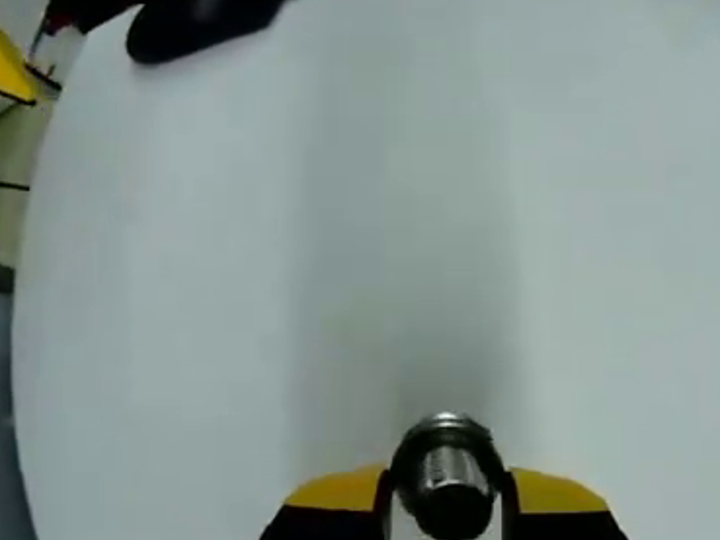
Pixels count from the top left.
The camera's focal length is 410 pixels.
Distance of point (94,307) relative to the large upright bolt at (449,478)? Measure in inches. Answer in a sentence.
Taking depth into account, the large upright bolt at (449,478) and point (94,307) are 7.6in apart.

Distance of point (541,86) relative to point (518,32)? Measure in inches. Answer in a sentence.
Taking depth into account, point (518,32) and point (541,86) are 1.6in apart.

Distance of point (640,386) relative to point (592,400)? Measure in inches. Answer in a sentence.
Taking depth into account, point (592,400) and point (640,386) are 0.9in apart.

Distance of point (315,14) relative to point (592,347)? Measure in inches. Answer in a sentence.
Taking depth into account, point (592,347) and point (315,14) are 8.8in apart.

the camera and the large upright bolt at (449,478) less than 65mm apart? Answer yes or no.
no

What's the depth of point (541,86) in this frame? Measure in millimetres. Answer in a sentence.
Looking through the camera, point (541,86) is about 173mm away.

